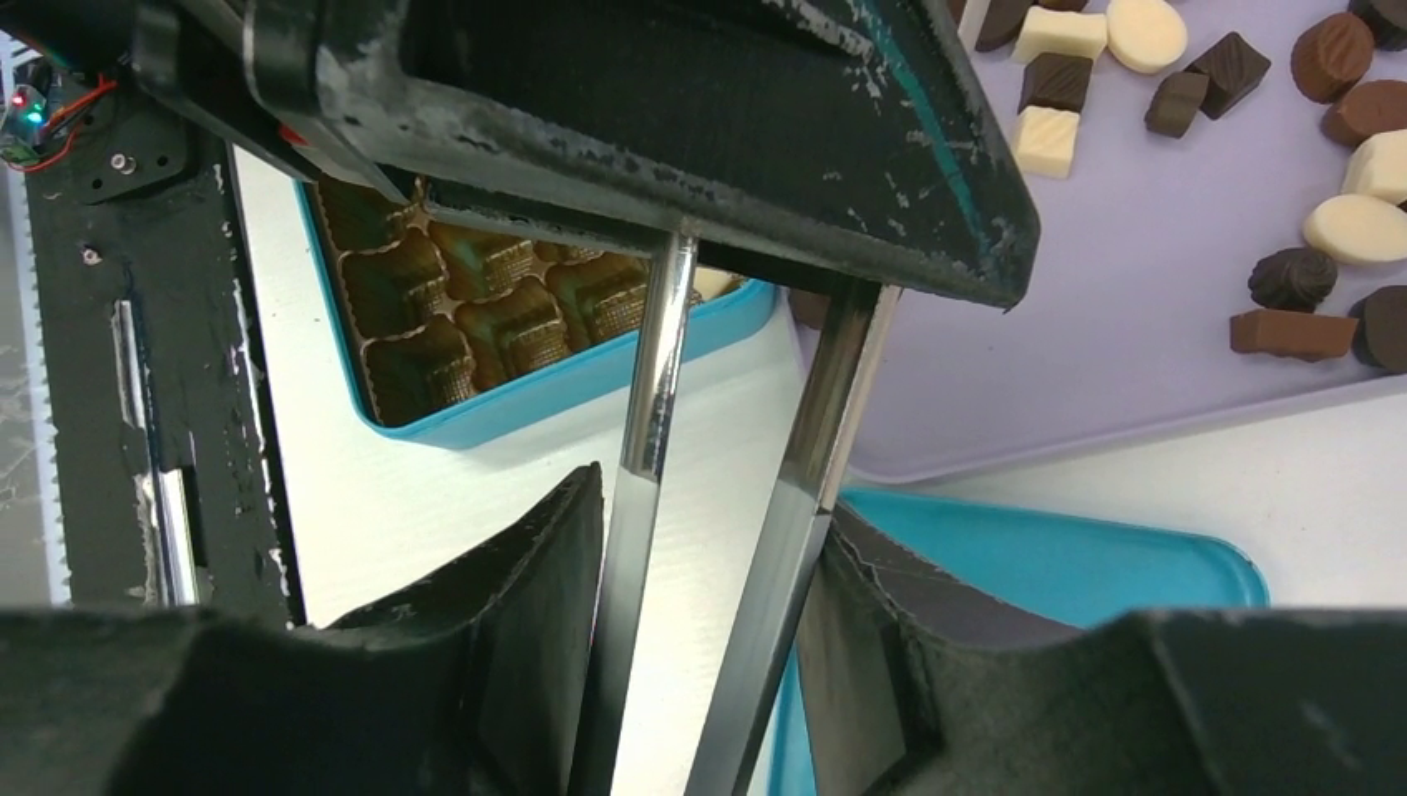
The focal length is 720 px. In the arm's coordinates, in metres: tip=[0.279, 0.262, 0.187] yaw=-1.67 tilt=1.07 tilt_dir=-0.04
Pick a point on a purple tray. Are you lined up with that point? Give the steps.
Purple tray: pixel (1100, 365)
Where the gripper would land if lowered straight down: (692, 481)
Error right in the image ≈ 0.156 m
Error up in the image ≈ 0.059 m
Image right, in the arm's axes = (cos(yaw), sin(yaw)) = (cos(-1.67), sin(-1.67)) = (-0.099, -0.995)
Image up, in the arm's axes = (-sin(yaw), cos(yaw)) = (0.995, -0.099)
Move = error right * image right + error up * image up = 0.156 * (-0.099, -0.995) + 0.059 * (0.995, -0.099) = (0.043, -0.161) m
Target = tip + move = (0.279, 0.262) + (0.043, -0.161) = (0.322, 0.101) m
Length of the move = sqrt(0.043^2 + (-0.161)^2) = 0.167 m
Lined up (within 0.02 m)? 0.167 >= 0.02, so no
